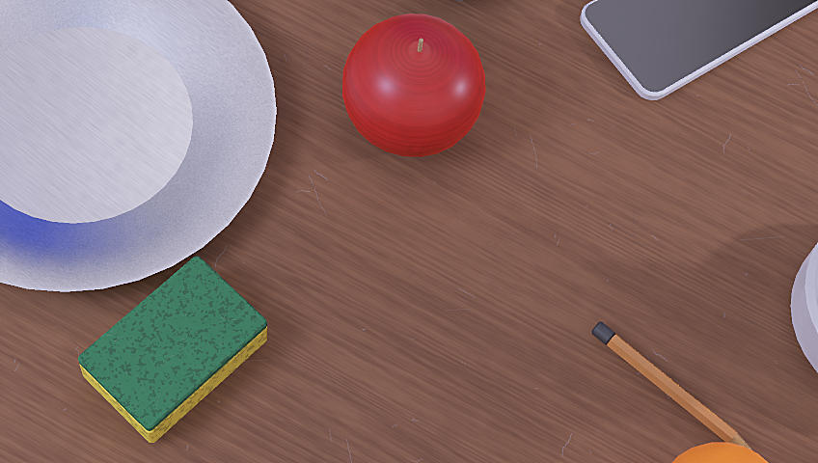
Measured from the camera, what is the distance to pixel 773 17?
0.988 metres

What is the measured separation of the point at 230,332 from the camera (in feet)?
2.776

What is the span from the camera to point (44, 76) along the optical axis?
93.1 cm

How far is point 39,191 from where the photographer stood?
899 mm

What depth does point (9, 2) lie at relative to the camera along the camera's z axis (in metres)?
0.943

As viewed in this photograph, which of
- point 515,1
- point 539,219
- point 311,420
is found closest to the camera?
point 311,420

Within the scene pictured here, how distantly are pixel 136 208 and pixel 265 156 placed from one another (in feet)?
0.261

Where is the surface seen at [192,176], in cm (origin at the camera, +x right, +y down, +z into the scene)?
(-12.5, -3.2, 90.7)

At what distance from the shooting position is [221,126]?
92.0 centimetres

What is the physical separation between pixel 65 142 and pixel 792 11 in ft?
1.498

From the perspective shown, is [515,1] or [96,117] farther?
[515,1]

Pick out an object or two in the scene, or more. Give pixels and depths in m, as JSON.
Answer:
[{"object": "pencil", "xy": [667, 385], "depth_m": 0.873}]

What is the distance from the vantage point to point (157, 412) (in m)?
0.823

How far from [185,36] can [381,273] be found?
190 millimetres

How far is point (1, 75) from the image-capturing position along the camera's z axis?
92.9cm

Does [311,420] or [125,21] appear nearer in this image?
[311,420]

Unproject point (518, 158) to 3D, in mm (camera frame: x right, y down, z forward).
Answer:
(65, -43, 938)

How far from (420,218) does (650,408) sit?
0.171m
